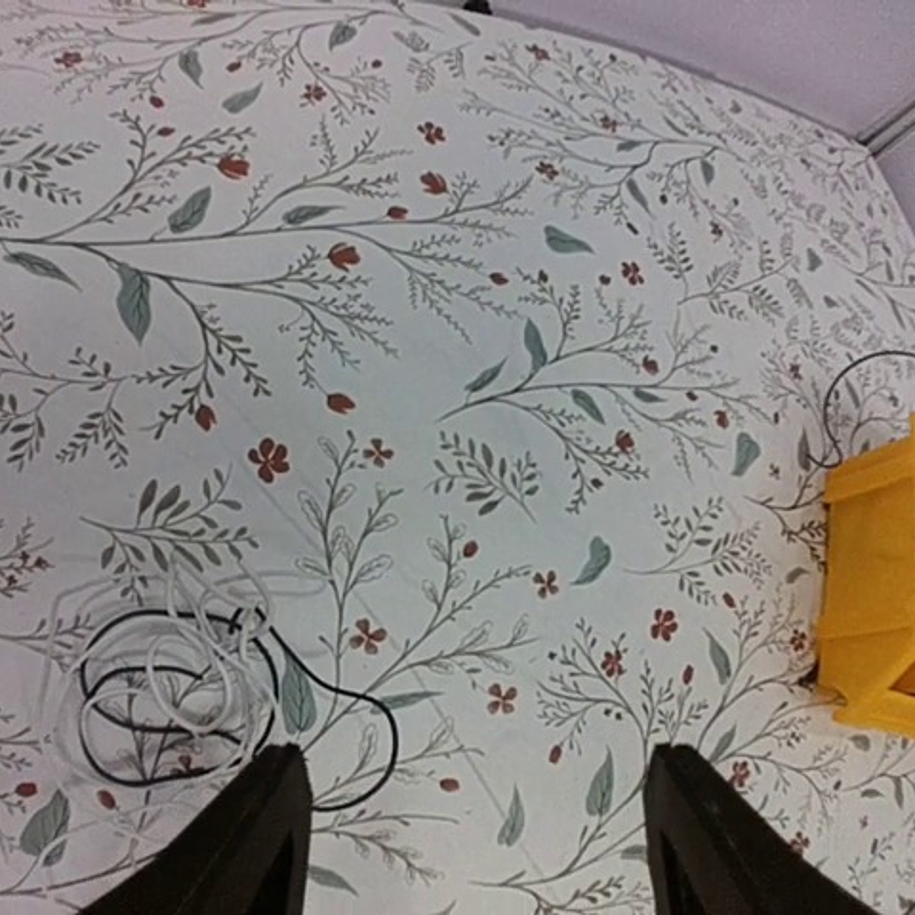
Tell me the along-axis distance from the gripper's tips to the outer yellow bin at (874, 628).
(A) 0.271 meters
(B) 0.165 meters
B

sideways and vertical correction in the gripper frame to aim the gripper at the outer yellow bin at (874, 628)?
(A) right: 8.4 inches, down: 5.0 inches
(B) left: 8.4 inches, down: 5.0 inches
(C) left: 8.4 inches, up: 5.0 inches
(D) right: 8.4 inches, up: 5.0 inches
A

